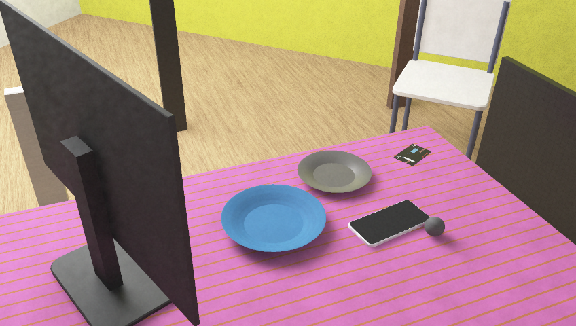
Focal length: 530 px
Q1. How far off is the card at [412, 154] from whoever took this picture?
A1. 1270mm

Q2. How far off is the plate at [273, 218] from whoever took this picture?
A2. 1062mm

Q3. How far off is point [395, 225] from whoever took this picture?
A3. 1041mm

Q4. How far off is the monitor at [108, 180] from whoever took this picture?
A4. 755mm

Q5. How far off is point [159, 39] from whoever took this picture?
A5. 2736mm

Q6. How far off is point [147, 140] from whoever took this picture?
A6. 593mm

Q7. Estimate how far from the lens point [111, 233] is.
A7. 838mm

